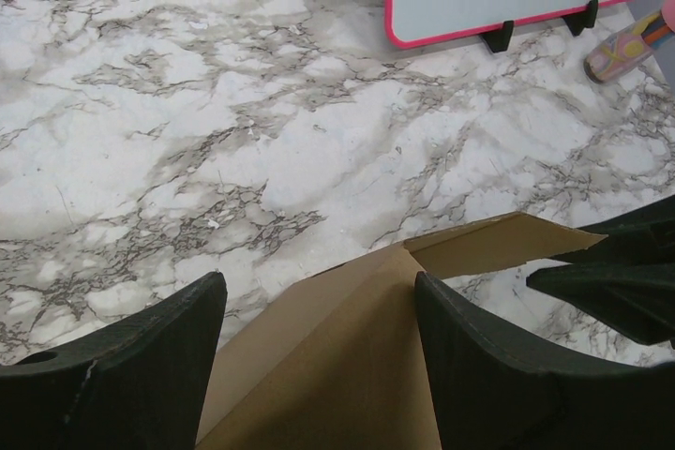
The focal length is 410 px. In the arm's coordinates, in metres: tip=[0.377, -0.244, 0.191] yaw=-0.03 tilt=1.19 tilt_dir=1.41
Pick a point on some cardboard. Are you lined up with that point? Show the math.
Cardboard: pixel (319, 383)
Going straight down, the gripper lands at: (252, 319)
Error right in the picture ≈ -0.001 m
Error up in the picture ≈ -0.035 m
Picture right, in the arm's axes = (cos(yaw), sin(yaw)) = (cos(-0.03), sin(-0.03)) = (1.000, -0.030)
Picture up, in the arm's axes = (-sin(yaw), cos(yaw)) = (0.030, 1.000)
Move = error right × picture right + error up × picture up = -0.001 × (1.000, -0.030) + (-0.035) × (0.030, 1.000) = (-0.002, -0.035) m
Goal = tip + move = (0.377, -0.244) + (-0.002, -0.035) = (0.375, -0.279) m
Distance to move = √((-0.002)² + (-0.035)²) = 0.035 m
Lined up (within 0.02 m)? 0.035 ≥ 0.02, so no
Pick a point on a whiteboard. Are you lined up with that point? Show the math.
Whiteboard: pixel (424, 22)
Going straight down, the gripper lands at: (252, 319)
Error right in the picture ≈ 0.142 m
Error up in the picture ≈ 0.281 m
Picture right, in the arm's axes = (cos(yaw), sin(yaw)) = (cos(-0.03), sin(-0.03)) = (1.000, -0.030)
Picture up, in the arm's axes = (-sin(yaw), cos(yaw)) = (0.030, 1.000)
Move = error right × picture right + error up × picture up = 0.142 × (1.000, -0.030) + 0.281 × (0.030, 1.000) = (0.150, 0.277) m
Goal = tip + move = (0.377, -0.244) + (0.150, 0.277) = (0.527, 0.033) m
Distance to move = √(0.150² + 0.277²) = 0.315 m
Lined up (within 0.02 m)? 0.315 ≥ 0.02, so no
